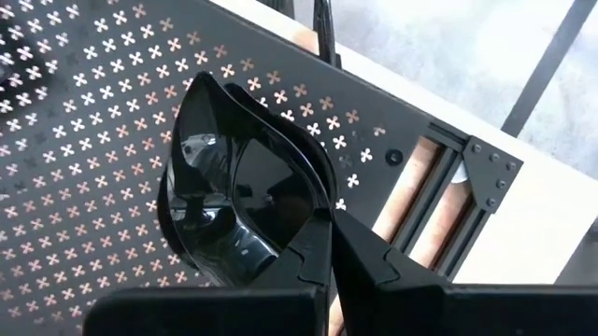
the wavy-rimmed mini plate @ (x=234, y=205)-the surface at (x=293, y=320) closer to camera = The surface at (x=293, y=320)
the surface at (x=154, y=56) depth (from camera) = 16 centimeters
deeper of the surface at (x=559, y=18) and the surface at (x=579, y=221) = The surface at (x=559, y=18)
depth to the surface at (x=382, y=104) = 17 centimeters
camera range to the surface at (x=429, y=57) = 108 centimeters
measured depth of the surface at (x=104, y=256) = 18 centimeters
